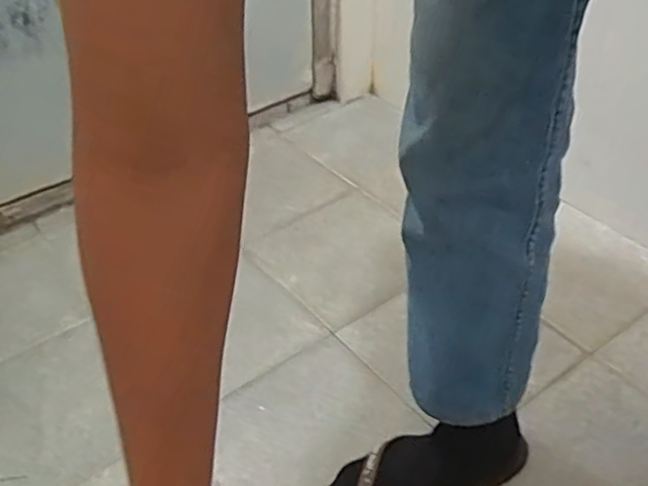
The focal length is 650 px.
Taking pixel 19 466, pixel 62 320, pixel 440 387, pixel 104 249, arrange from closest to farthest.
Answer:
pixel 104 249 → pixel 440 387 → pixel 19 466 → pixel 62 320

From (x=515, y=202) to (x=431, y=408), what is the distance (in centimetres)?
24.6

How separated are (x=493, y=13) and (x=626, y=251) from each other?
730 mm

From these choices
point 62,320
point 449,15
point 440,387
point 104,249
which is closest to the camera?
point 104,249

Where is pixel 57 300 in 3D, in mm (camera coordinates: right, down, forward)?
(-397, 88, 959)

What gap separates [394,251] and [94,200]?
80.1 centimetres

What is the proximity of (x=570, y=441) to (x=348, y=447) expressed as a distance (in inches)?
10.42

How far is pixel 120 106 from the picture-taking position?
10.16 inches

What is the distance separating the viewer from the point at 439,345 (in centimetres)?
57.0

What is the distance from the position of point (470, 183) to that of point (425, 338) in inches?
6.76

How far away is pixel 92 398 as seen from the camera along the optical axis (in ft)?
2.709

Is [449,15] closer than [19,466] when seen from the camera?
Yes

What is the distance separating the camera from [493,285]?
0.519 meters

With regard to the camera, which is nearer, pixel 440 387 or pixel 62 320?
pixel 440 387

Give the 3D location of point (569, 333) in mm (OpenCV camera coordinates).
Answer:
(346, 130, 904)

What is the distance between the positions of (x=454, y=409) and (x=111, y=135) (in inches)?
18.31

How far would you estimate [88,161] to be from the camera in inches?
10.86

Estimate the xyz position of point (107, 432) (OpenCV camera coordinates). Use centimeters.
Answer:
(-27.3, 24.3, 80.2)

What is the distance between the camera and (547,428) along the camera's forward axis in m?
0.776

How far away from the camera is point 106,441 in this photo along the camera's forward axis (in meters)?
0.797

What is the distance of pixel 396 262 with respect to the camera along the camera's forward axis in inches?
40.41

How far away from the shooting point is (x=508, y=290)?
1.735 ft
